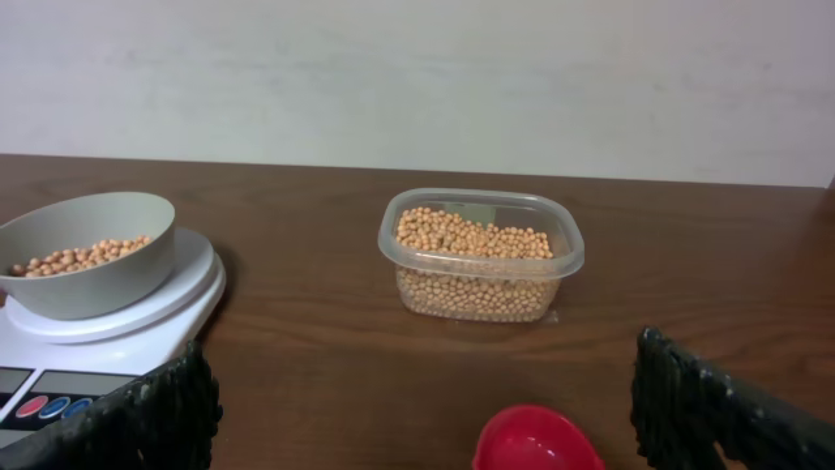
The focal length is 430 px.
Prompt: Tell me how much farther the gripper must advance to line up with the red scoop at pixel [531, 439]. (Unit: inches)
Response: around 4.0 in

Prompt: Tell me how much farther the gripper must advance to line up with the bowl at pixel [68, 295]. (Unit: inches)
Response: around 6.1 in

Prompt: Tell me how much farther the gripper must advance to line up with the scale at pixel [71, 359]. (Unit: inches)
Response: around 5.9 in

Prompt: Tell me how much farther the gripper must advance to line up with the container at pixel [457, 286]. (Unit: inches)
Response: around 8.2 in

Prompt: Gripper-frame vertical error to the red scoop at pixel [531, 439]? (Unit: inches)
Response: down by 5.4 in

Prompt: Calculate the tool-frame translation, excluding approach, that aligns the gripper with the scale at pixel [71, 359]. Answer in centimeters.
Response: left by 23.4 cm and down by 12.6 cm

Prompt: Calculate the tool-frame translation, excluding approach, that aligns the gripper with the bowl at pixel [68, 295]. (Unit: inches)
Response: left by 8.8 in and down by 3.1 in

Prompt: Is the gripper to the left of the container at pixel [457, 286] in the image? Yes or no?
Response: yes

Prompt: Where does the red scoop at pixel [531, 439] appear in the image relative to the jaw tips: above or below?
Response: below

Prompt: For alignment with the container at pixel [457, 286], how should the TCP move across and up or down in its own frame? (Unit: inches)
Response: right by 1.3 in and down by 4.0 in

